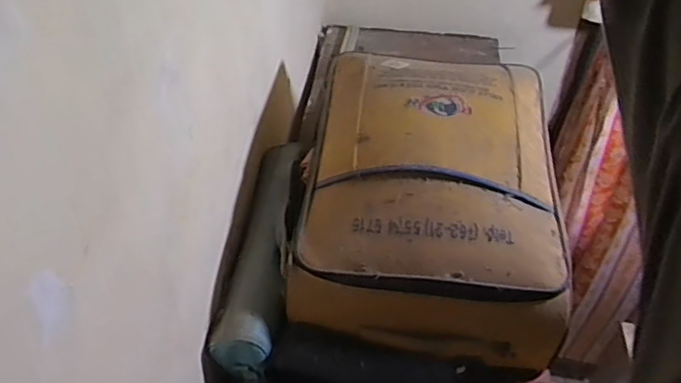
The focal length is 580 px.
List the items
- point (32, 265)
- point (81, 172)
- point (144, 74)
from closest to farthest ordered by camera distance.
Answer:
point (32, 265)
point (81, 172)
point (144, 74)

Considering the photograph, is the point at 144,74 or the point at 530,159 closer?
the point at 144,74

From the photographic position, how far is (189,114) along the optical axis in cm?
71.4

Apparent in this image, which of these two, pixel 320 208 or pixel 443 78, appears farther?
pixel 443 78

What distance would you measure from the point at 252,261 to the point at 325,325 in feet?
0.498

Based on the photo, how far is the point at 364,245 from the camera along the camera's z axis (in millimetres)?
833

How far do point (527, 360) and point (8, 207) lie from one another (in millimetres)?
758

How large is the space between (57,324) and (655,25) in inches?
17.79

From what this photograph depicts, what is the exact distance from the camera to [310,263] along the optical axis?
33.17 inches

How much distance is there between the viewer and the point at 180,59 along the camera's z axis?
25.77 inches

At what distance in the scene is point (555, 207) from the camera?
901 mm

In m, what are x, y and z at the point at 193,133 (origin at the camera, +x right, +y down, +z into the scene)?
(-0.183, -0.073, 0.732)

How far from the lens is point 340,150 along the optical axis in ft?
3.061

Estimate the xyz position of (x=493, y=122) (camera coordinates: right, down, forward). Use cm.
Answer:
(25.0, -11.2, 94.2)

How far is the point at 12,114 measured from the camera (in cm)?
39.0

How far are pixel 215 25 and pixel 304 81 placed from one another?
72.4cm

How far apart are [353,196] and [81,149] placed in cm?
45.7

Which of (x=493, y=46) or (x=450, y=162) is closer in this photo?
(x=450, y=162)

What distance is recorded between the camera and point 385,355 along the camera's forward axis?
868mm

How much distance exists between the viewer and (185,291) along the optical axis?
0.753 meters

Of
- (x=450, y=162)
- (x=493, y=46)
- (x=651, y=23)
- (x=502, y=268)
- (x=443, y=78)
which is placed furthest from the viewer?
(x=493, y=46)

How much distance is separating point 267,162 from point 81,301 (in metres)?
0.632

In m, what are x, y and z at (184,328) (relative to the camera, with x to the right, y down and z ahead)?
(-0.206, 0.181, 0.767)
